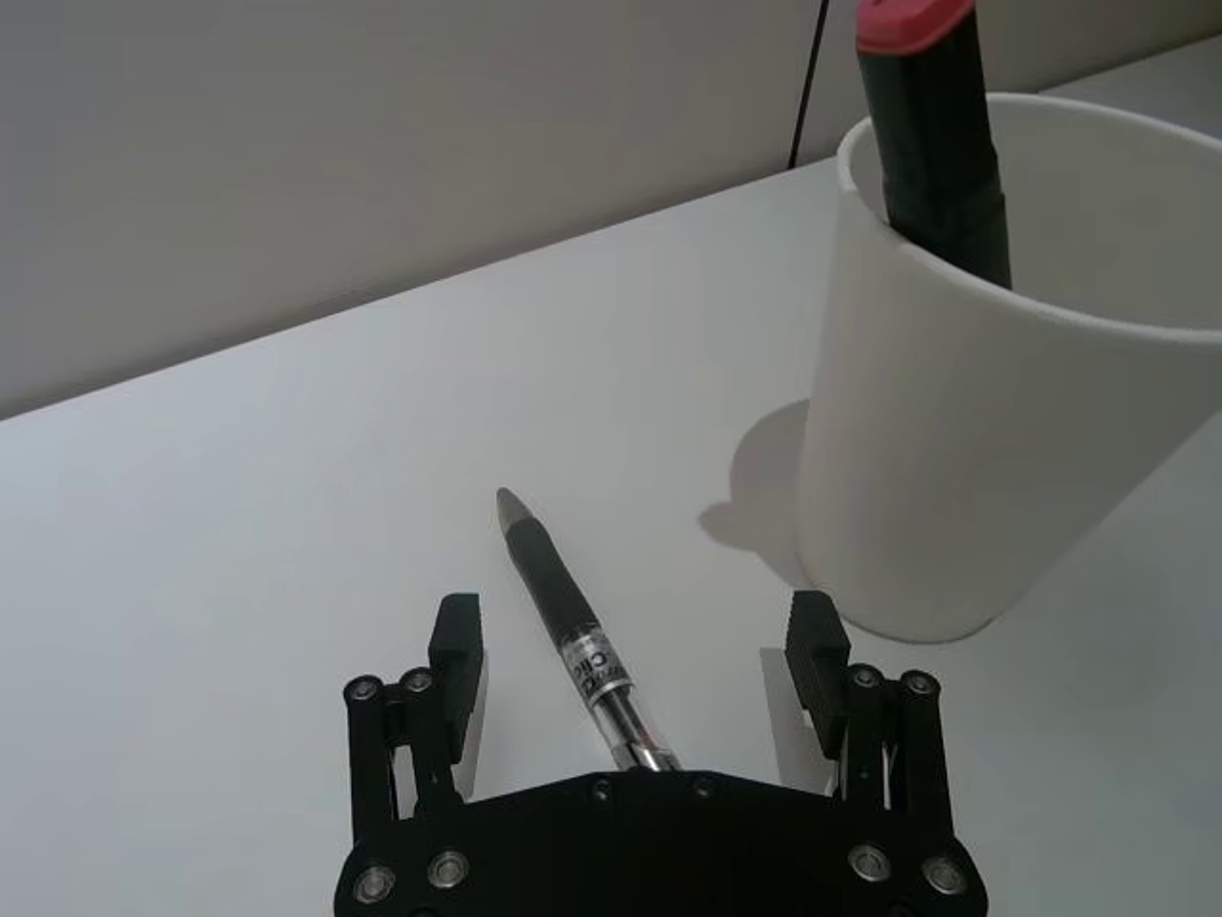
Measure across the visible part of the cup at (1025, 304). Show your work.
Physical size: about 12.5 cm
Opposite edges: (983, 625), (1053, 99)
Apparent size = sqrt((1053 - 983)^2 + (625 - 99)^2) = 531 px
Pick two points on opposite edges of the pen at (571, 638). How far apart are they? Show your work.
Physical size: about 1.2 cm
Opposite edges: (556, 647), (600, 623)
Apparent size = sqrt((600 - 556)^2 + (647 - 623)^2) = 50 px
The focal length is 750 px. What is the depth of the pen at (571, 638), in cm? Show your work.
Distance from the camera = focal length * physical size / apparent size = 750 * 1.2 / 50 = 18.0 cm
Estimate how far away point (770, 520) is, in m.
0.227
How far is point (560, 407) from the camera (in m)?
0.259
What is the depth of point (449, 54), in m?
0.257
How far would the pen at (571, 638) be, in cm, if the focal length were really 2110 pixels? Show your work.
Distance from the camera = focal length * physical size / apparent size = 2110 * 1.2 / 50 = 50.6 cm
